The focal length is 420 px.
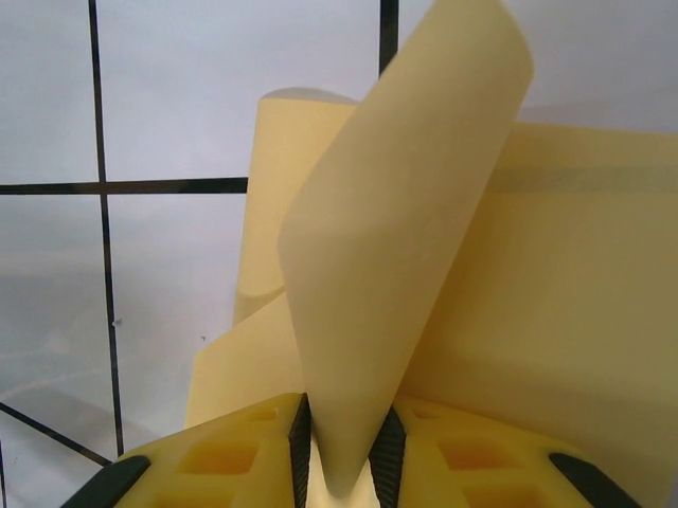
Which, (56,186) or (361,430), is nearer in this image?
(361,430)

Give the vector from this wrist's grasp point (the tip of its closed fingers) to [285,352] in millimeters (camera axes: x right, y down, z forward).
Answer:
(-15, -11, 10)

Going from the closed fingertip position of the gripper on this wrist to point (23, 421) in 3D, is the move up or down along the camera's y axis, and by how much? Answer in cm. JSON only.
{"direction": "down", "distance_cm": 3.8}

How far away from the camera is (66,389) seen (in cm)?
16.2

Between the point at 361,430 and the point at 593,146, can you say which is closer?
the point at 593,146

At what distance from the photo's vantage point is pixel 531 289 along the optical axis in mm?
73

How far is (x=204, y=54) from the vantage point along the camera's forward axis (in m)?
0.106

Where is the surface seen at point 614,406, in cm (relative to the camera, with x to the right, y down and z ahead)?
(4.6, 2.5, 6.9)

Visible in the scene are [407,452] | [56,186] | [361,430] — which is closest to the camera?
[407,452]

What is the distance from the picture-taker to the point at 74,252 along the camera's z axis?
0.483ft

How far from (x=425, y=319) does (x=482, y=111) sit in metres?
0.039

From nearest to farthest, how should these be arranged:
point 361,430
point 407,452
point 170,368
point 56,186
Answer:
1. point 407,452
2. point 361,430
3. point 170,368
4. point 56,186

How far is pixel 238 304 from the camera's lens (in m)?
0.109

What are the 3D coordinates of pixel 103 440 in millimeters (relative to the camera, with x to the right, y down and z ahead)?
(-86, 67, 152)

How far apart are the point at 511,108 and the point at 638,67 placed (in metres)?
0.018

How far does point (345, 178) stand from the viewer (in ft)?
0.266

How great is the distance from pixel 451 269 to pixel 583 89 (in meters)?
0.037

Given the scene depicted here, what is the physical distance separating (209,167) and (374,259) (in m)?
0.057

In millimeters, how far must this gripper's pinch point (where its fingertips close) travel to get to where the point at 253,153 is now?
64

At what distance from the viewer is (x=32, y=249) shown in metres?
0.163

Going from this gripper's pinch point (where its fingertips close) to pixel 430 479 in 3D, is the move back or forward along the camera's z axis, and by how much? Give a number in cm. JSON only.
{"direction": "back", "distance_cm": 3.6}

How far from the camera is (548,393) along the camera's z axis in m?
0.074

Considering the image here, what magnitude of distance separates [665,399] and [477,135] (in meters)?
0.052

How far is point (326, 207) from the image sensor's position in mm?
83

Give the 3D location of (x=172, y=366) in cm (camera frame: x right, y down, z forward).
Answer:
(-5.1, 3.3, 12.6)

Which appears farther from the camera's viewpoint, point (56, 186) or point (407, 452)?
point (56, 186)

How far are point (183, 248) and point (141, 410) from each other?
6.1 cm
